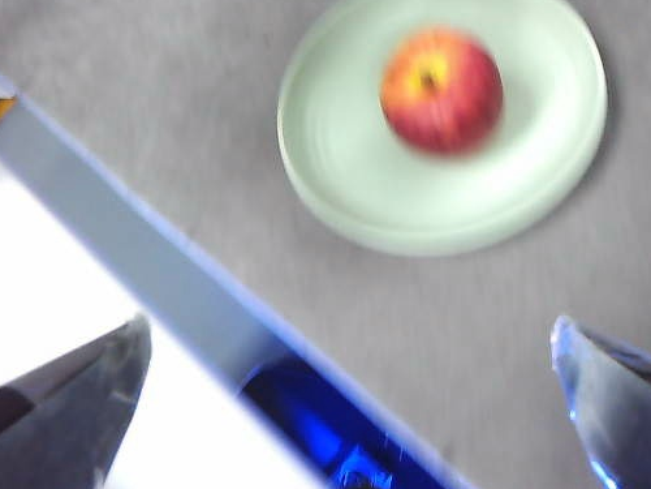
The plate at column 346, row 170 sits 385 millimeters from the camera.
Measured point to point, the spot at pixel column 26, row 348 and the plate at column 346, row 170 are 245 millimeters apart.
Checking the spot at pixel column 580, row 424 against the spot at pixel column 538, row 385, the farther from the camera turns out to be the spot at pixel column 538, row 385.
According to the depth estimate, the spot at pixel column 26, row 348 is 409 millimeters from the camera.
